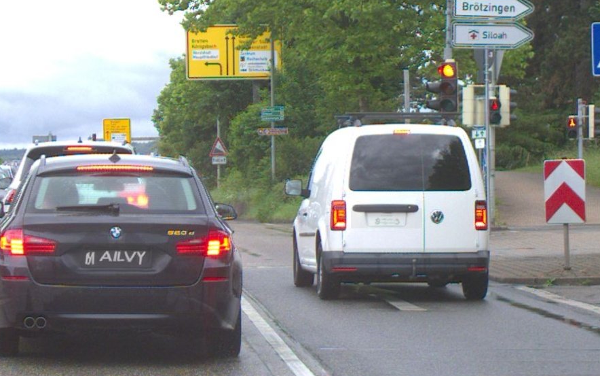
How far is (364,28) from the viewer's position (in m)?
72.5

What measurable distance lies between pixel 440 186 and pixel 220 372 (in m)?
7.59

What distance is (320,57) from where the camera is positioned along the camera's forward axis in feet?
235

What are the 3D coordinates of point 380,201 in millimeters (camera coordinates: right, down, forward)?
(806, 137, 23387)

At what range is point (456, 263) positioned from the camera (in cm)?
2340

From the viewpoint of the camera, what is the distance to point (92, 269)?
15436mm

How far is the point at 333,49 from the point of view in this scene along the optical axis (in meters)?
71.6

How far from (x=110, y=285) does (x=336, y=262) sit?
29.3 ft

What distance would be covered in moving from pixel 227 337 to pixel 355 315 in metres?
4.91

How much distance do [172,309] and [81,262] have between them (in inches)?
27.4

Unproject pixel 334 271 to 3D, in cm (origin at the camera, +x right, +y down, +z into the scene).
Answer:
(37, 88, 2468)

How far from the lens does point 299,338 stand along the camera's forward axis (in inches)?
738

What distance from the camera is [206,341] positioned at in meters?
16.7

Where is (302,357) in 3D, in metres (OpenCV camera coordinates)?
(0.02, 1.22, 16.86)

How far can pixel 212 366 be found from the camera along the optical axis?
1632 cm

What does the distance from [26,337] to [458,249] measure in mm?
7974

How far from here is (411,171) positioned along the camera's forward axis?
76.9ft
